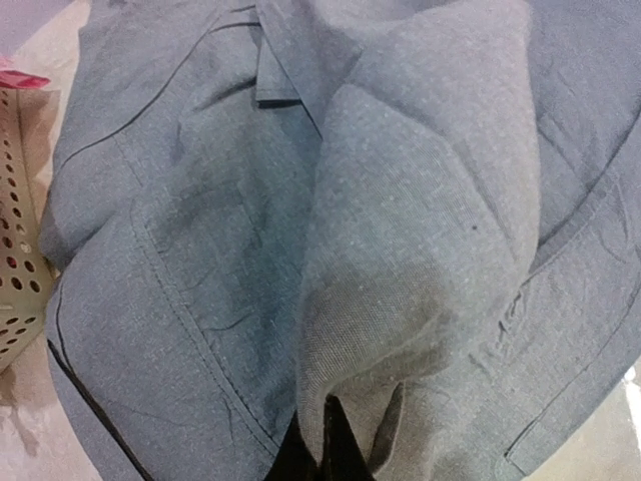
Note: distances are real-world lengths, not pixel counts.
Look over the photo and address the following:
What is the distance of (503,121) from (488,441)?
14.0 centimetres

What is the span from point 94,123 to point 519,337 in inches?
11.14

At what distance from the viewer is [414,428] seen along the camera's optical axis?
0.126 meters

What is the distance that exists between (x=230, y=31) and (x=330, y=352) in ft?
0.678

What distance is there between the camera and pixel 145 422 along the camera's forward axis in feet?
0.457

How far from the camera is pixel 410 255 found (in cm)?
9.7

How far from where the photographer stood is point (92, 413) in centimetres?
14.1

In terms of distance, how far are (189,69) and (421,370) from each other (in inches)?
8.39

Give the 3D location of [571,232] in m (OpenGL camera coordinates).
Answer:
(0.133, 0.001, -0.145)

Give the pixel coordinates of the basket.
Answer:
[15, 261]

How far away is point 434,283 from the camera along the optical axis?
0.096 m

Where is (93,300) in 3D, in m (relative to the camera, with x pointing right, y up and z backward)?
(-0.118, -0.034, -0.151)

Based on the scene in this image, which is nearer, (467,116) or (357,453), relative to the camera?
(357,453)

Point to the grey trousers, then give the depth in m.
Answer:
(421,200), 0.101 m

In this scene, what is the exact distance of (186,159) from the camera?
0.557 ft

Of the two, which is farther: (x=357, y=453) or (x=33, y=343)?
(x=33, y=343)

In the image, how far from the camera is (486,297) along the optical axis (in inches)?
4.13

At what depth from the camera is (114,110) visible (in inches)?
7.57

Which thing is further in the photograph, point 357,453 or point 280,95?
point 280,95
